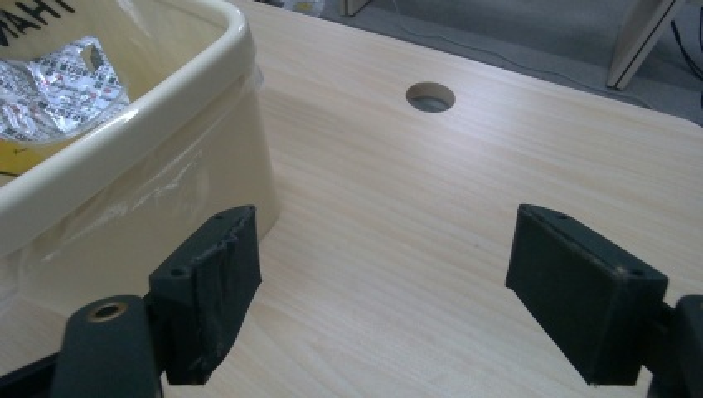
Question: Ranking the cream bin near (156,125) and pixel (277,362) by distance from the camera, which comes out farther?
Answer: Pixel (277,362).

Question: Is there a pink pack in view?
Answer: No.

